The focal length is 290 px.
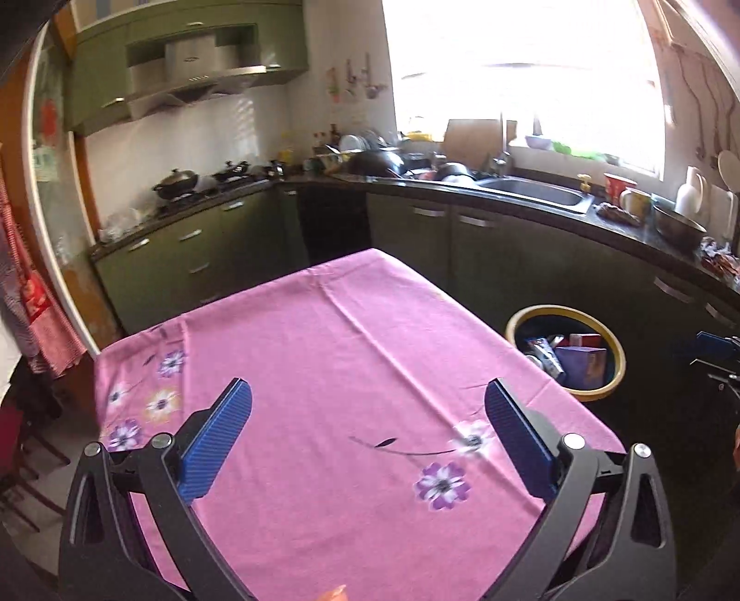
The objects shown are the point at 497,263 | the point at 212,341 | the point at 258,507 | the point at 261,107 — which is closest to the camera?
the point at 258,507

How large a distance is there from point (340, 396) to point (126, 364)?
39.9 centimetres

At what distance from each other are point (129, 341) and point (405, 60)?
181.2 cm

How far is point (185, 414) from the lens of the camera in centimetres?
28.3

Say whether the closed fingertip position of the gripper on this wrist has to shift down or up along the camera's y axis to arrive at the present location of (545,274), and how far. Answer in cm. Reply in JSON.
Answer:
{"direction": "up", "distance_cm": 11.3}

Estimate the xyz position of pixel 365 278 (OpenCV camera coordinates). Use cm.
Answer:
(-0.3, -4.5, 51.3)

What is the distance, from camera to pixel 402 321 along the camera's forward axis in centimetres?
40.9

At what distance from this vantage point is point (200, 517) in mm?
175

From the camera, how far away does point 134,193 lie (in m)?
1.390

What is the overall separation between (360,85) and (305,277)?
64.53 inches

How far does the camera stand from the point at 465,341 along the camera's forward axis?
35.8 centimetres

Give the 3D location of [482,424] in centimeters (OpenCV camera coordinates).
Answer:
(11.6, 12.2, 25.2)

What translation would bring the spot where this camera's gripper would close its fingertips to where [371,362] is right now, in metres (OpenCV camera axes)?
(0.005, 0.038, 0.216)

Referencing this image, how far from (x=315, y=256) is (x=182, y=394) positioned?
4.540ft

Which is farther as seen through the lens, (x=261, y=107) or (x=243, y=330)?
(x=261, y=107)

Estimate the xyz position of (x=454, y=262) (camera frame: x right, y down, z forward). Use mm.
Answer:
(289, -135, 905)

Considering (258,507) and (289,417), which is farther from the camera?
(289,417)

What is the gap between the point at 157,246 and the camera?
4.236 feet

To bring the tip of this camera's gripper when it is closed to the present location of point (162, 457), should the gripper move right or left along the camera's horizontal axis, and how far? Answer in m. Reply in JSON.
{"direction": "left", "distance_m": 0.057}

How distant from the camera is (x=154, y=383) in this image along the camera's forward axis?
0.330 metres

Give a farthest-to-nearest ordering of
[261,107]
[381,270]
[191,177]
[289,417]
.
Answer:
[261,107] → [191,177] → [381,270] → [289,417]

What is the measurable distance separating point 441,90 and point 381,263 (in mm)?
1299

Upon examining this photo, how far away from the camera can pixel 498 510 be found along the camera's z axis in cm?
17.3

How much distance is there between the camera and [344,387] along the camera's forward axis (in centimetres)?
31.6

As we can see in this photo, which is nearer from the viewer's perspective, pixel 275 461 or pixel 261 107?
pixel 275 461

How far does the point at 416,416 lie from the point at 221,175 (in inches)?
77.41

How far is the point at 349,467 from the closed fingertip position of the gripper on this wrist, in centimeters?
15.4
